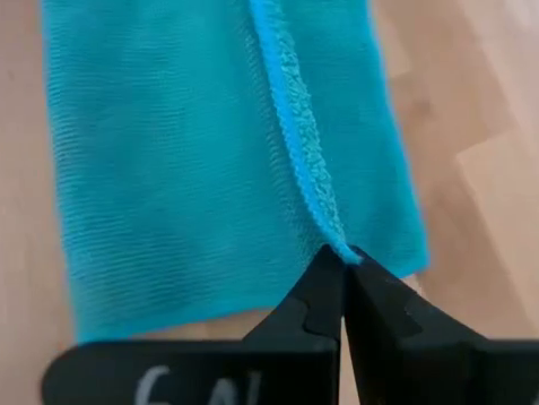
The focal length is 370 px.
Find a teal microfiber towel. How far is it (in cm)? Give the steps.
Pixel: (231, 161)
Endpoints: (57, 171), (392, 121)
Size in the image = sqrt((392 - 57)^2 + (171 - 121)^2) = 339 px
True size: about 14.6 cm
Depth = focal length * true size / size in the image = 370 * 14.6 / 339 = 15.9 cm
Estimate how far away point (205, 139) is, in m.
0.15
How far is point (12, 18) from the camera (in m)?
0.15
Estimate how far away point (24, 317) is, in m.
0.13
